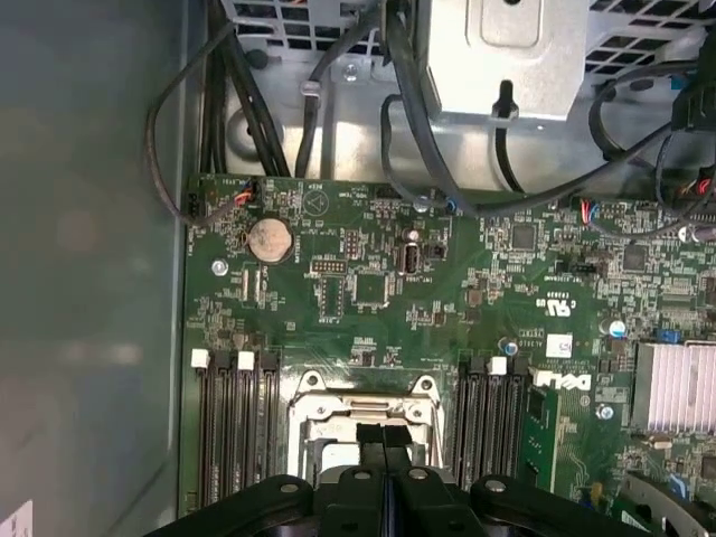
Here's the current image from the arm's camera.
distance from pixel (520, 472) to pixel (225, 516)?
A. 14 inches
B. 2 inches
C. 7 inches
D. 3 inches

C. 7 inches

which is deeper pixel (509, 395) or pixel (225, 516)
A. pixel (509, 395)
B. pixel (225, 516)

A. pixel (509, 395)

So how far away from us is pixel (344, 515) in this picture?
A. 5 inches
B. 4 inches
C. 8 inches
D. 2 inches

B. 4 inches

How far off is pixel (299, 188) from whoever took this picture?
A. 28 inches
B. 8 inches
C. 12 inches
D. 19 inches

B. 8 inches

